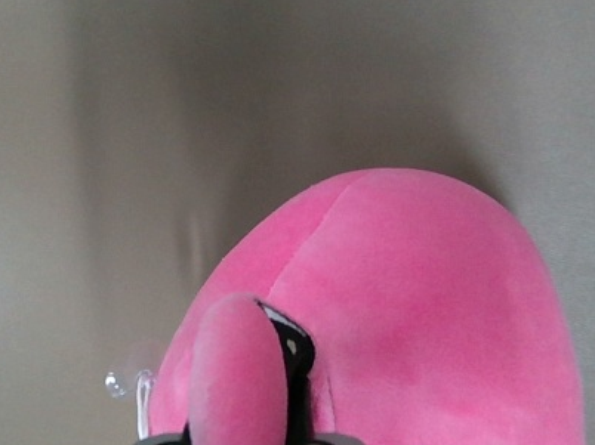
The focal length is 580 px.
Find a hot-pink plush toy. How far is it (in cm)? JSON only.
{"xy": [416, 286], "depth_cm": 18.2}
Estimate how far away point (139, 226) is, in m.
0.331
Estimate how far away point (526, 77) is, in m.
0.266
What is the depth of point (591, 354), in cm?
26.8
